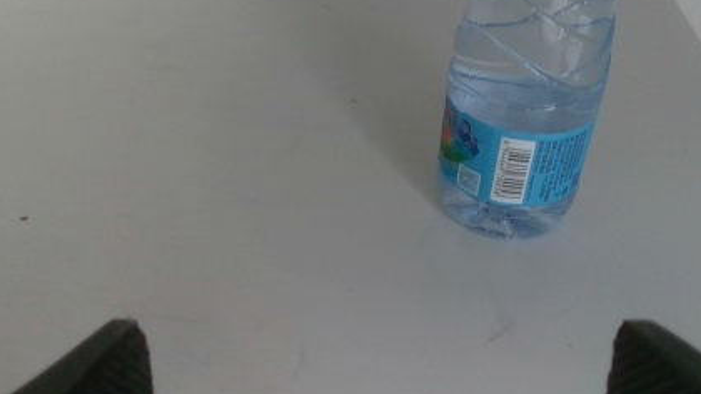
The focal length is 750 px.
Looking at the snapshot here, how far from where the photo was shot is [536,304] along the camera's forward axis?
316 millimetres

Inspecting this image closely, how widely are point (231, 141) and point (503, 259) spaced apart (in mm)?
157

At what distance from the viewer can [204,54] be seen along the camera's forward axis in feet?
1.572

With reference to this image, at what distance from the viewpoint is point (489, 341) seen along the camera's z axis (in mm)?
299

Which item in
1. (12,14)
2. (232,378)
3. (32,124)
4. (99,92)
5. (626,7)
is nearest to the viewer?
(232,378)

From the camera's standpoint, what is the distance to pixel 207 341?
291mm

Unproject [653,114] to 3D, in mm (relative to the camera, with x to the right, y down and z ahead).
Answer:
(176, -48, 444)

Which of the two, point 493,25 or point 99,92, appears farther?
point 99,92

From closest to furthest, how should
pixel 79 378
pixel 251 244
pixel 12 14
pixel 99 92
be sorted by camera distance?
pixel 79 378 < pixel 251 244 < pixel 99 92 < pixel 12 14

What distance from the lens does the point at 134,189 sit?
0.363 meters

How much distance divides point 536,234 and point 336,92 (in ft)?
0.539

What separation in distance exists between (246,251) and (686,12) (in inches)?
17.67

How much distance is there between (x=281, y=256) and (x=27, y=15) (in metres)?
0.300

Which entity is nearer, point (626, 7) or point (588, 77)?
point (588, 77)

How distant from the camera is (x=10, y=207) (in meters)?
0.346

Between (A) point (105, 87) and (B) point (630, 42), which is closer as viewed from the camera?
(A) point (105, 87)

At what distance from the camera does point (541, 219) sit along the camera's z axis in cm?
33.1

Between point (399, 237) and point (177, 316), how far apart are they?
4.17 inches

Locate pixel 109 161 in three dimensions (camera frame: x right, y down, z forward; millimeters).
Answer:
(-122, -18, 380)

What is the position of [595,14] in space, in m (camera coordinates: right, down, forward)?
(0.090, -0.068, 0.280)

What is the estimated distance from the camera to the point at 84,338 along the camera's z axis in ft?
0.947

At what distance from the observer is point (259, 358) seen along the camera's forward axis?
28.6 centimetres

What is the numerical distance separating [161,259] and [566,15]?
192 millimetres
